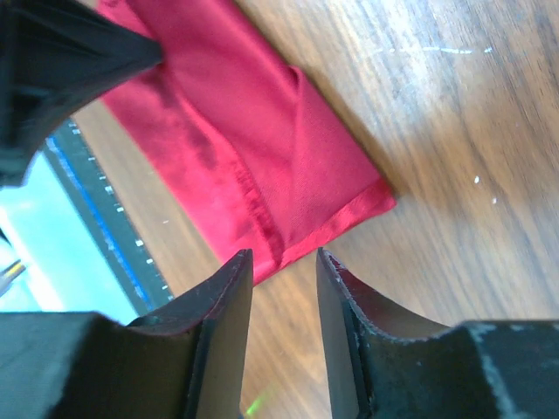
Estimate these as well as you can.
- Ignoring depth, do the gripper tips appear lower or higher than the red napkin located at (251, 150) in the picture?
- lower
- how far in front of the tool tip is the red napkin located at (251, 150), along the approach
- 89 mm
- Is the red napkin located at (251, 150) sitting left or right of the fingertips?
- left
